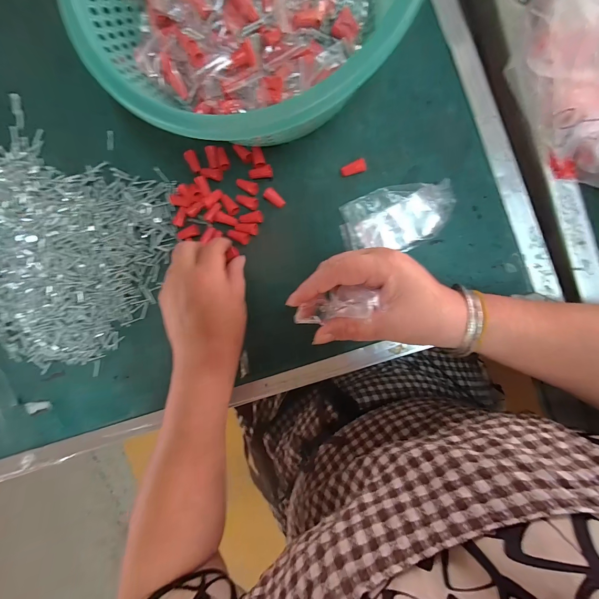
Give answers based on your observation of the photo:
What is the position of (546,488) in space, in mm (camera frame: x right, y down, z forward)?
(136, 104, 165)

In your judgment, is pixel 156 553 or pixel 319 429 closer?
pixel 156 553

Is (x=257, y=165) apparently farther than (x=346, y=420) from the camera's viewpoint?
No

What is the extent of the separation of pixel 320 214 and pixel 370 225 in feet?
0.174

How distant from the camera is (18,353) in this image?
0.373 m

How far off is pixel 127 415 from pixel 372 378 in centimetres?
30.1

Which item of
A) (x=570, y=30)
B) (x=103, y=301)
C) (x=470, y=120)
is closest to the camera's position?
(x=570, y=30)

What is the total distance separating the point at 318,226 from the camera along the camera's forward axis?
0.315 meters

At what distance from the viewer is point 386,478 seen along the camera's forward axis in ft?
0.703

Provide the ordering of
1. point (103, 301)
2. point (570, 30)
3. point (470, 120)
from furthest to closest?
point (103, 301) → point (470, 120) → point (570, 30)

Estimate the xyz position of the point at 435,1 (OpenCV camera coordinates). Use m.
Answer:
(0.131, -0.287, 0.288)

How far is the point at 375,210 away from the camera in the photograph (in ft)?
0.973

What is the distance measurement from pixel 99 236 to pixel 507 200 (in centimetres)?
42.4

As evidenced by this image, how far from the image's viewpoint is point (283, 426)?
16.50 inches

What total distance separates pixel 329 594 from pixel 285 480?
23.1 centimetres

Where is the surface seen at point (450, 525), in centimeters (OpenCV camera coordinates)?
(8.5, 12.8, 16.9)

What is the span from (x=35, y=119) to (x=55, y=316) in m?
0.240

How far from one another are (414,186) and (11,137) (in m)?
0.474

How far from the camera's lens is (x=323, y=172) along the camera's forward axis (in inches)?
12.26

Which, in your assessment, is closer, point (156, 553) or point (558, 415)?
point (156, 553)

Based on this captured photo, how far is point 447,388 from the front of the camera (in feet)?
1.255

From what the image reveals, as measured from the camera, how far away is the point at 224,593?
0.800 feet

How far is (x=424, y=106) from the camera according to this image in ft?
0.974
